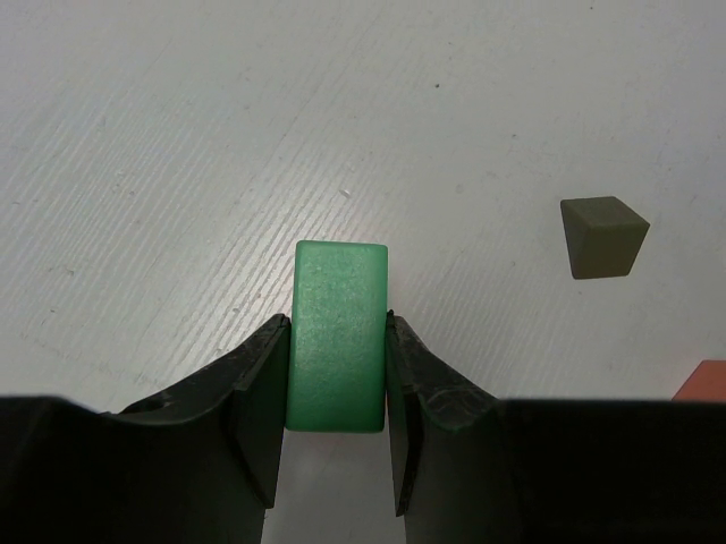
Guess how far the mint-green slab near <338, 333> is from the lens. 137 millimeters
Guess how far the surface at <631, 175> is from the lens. 223 millimeters
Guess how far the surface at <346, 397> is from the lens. 134 millimeters
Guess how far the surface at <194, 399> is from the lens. 78 millimeters
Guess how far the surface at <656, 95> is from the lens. 232 millimeters
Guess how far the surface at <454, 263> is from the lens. 208 millimeters
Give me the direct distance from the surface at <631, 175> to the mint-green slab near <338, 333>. 181 millimeters
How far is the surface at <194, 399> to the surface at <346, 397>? 63 millimeters
